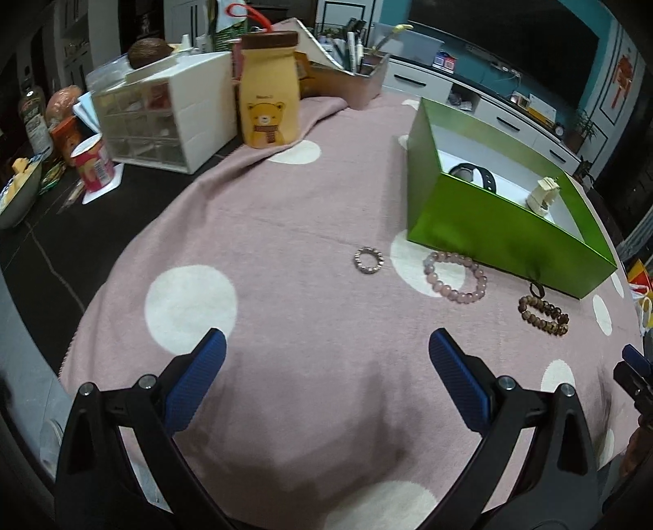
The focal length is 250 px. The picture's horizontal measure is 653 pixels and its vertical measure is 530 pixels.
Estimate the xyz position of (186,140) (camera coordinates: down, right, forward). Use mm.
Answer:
(-119, -141, 203)

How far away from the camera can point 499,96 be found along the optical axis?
1292 mm

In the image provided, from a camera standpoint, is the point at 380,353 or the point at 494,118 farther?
the point at 494,118

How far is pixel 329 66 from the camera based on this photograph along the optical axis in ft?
0.975

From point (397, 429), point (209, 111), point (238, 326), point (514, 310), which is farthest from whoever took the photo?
point (209, 111)

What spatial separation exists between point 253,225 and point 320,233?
55mm

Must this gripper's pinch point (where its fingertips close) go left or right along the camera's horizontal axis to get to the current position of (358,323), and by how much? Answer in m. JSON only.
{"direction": "right", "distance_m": 0.022}

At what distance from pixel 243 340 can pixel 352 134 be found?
11.34 inches

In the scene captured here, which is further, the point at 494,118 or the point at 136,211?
the point at 494,118

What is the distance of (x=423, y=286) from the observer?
0.184m

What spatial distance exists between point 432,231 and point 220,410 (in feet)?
0.652

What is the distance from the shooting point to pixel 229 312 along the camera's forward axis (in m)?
0.154

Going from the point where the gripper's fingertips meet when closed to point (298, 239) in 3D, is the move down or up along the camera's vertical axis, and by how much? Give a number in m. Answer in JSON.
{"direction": "up", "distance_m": 0.050}

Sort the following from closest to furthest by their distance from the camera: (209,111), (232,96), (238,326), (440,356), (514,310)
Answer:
1. (440,356)
2. (238,326)
3. (514,310)
4. (209,111)
5. (232,96)

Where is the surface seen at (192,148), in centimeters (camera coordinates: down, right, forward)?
(-11.5, -14.1, 21.7)

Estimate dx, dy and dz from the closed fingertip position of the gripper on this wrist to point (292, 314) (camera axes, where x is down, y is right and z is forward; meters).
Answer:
(0.002, -0.022, 0.029)

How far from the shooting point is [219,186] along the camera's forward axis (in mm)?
212

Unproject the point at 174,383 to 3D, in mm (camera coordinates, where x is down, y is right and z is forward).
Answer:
(42, -51, 65)

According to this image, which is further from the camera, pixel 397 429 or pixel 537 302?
pixel 537 302

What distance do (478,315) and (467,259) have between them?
5.2 cm

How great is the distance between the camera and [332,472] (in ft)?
0.340

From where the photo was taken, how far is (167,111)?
0.565 ft

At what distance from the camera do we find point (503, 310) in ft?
0.584

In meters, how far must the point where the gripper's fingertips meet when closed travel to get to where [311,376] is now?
0.038

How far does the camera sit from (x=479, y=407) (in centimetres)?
5.8

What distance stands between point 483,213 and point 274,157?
0.707 feet

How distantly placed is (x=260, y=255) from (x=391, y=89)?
1.844m
